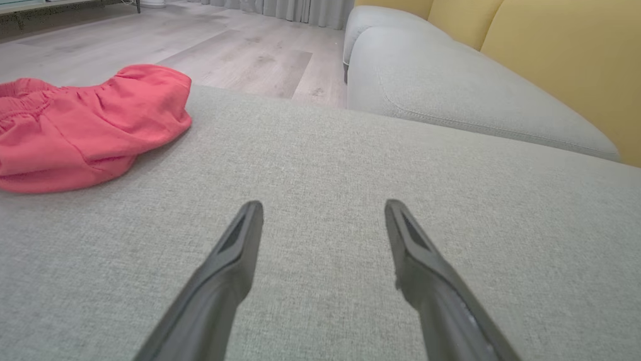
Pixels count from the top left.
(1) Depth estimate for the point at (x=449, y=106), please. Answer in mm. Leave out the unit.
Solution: 624
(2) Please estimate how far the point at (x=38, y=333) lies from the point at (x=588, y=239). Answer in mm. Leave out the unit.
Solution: 385
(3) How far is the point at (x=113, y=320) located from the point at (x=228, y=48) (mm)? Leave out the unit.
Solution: 2179
